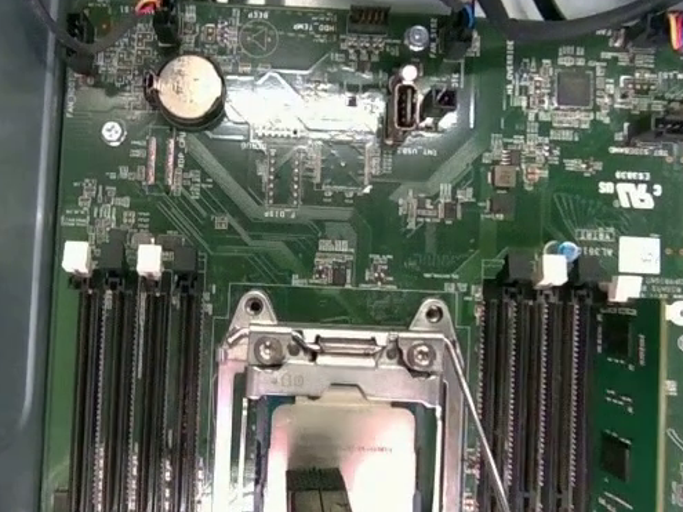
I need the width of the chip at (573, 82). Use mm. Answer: 12 mm
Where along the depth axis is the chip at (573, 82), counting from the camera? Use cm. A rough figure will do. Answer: 17 cm
